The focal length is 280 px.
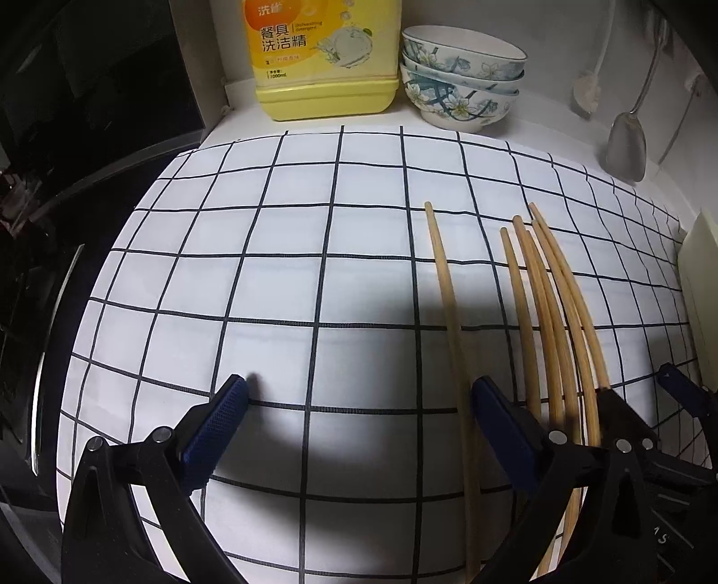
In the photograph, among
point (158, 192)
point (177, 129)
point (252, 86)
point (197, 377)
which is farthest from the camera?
point (252, 86)

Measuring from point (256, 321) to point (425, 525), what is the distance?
4.79 inches

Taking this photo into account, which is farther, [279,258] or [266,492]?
[279,258]

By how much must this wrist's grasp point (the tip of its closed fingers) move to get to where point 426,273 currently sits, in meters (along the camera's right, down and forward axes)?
(0.036, -0.049, 0.010)

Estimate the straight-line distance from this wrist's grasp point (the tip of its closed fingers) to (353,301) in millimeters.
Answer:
34

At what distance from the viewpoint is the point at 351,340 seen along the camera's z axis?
0.124 meters

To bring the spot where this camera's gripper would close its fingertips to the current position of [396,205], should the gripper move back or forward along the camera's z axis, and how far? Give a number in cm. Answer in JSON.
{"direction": "forward", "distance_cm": 3.2}

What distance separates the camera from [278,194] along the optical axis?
166 mm

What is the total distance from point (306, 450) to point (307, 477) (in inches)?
0.47

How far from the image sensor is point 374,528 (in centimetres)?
8.3

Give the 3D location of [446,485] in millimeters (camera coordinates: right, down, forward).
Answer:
(36, 77, 92)

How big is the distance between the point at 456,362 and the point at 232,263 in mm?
128

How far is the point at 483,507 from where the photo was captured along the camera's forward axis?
85mm

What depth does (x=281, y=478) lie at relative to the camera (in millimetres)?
94

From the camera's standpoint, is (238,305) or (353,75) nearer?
(238,305)

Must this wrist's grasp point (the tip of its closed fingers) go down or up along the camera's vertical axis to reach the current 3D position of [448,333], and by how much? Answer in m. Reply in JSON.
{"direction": "up", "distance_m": 0.019}

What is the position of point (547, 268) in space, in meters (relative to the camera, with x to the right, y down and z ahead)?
(0.119, -0.020, 0.143)

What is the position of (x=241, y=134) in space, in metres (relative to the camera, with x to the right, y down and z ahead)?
(-0.121, -0.170, 0.225)

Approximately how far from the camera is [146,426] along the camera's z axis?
97mm

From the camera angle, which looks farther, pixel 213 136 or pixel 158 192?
pixel 213 136

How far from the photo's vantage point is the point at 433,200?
16.5 cm

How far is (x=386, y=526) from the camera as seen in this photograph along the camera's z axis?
0.275ft

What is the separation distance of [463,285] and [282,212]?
114 mm

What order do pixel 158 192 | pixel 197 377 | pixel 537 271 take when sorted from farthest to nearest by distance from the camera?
pixel 158 192 > pixel 537 271 > pixel 197 377

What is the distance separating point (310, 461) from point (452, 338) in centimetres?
8.3

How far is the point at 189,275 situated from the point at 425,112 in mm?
243

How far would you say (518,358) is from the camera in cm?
11.7
